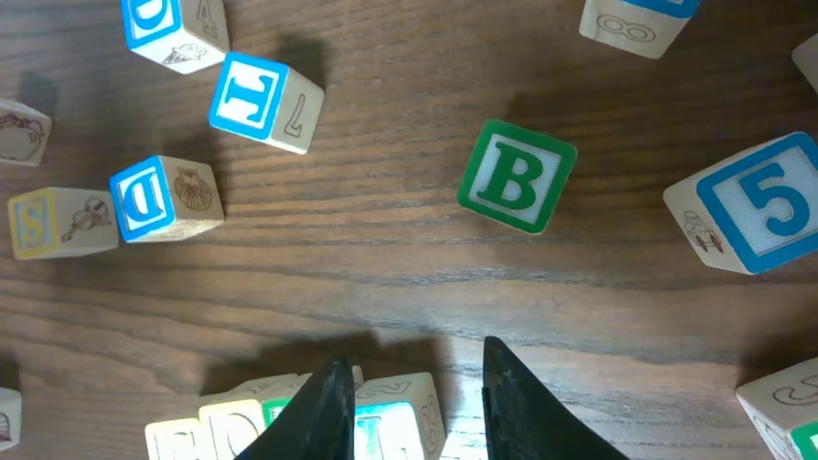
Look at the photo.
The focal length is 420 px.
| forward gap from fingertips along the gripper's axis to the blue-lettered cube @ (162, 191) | 90 millimetres |
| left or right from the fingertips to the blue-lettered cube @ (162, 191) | left |
